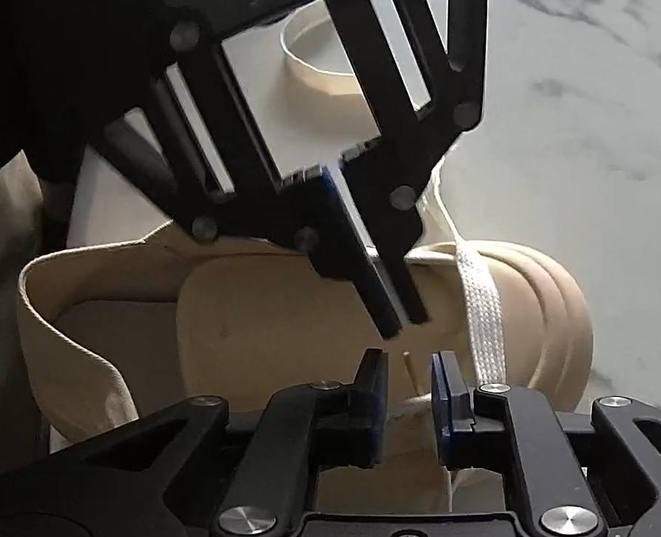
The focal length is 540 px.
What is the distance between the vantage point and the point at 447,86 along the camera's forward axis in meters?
0.153

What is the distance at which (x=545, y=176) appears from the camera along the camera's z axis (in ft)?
1.010

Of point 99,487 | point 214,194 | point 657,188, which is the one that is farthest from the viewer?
point 657,188

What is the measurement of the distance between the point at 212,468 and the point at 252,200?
0.323 ft

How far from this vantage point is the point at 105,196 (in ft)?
1.057

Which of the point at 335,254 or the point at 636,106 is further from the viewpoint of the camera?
the point at 636,106

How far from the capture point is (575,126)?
0.320m

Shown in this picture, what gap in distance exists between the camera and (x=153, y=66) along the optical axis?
139 mm

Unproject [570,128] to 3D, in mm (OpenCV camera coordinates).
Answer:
(153, -90, 321)

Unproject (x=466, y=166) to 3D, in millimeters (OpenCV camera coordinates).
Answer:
(80, -60, 313)

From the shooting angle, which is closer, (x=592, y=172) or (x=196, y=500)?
(x=196, y=500)

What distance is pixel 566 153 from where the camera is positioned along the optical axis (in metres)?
0.313

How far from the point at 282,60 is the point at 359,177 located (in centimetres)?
22.2

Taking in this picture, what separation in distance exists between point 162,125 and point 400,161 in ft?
0.237

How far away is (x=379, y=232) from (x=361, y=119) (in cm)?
17.5

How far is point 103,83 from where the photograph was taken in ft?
0.459

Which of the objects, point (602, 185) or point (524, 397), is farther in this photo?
point (602, 185)

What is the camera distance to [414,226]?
0.176 metres

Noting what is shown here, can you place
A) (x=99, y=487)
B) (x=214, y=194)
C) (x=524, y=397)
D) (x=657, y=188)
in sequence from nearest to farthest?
(x=99, y=487) → (x=524, y=397) → (x=214, y=194) → (x=657, y=188)

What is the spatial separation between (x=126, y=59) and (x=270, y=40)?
249mm

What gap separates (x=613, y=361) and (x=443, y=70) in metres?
0.195

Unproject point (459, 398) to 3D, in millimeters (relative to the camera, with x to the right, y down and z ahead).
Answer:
(25, 26, 106)

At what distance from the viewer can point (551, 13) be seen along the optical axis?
363 mm
